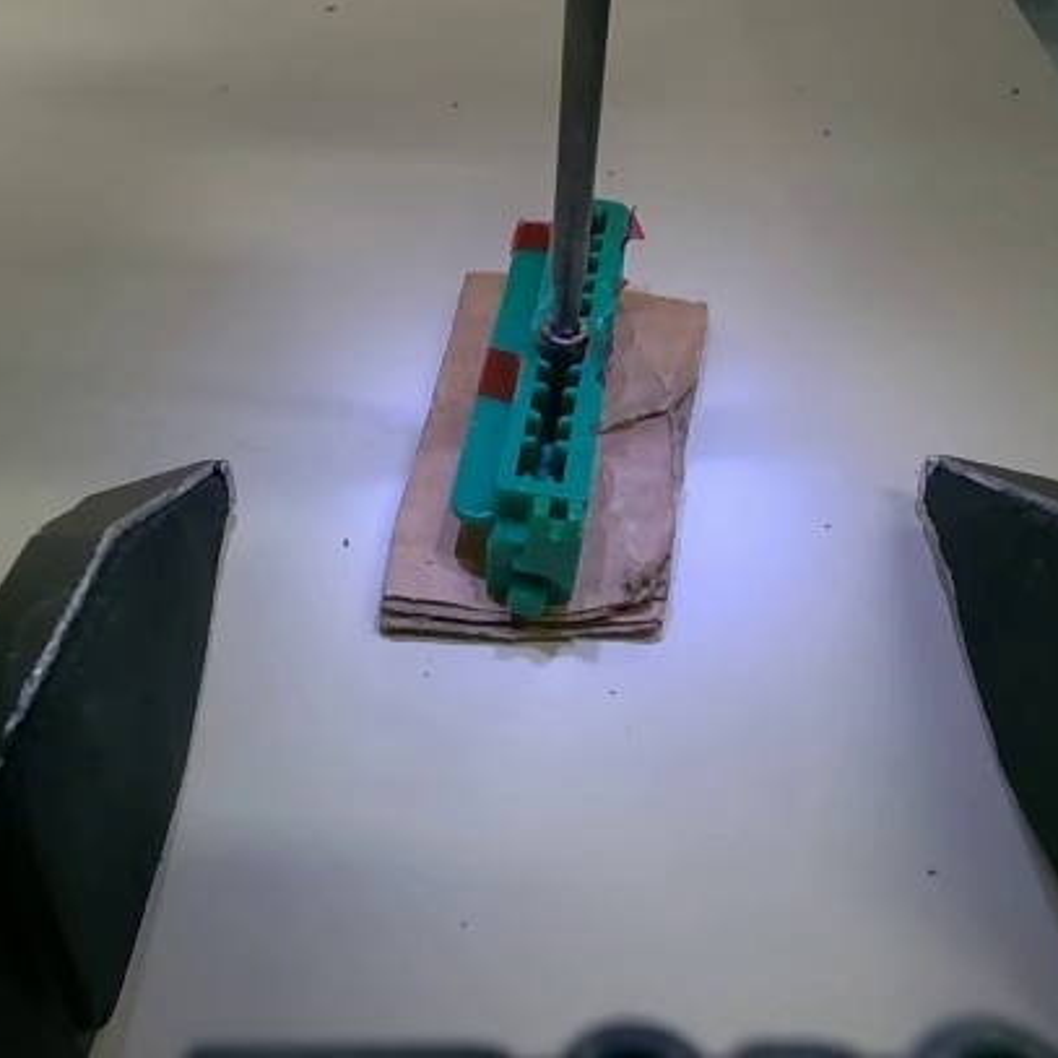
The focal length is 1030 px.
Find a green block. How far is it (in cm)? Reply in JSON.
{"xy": [526, 479], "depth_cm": 8.9}
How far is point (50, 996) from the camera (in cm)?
6.6
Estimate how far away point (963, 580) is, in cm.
9.9
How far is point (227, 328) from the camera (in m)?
0.121
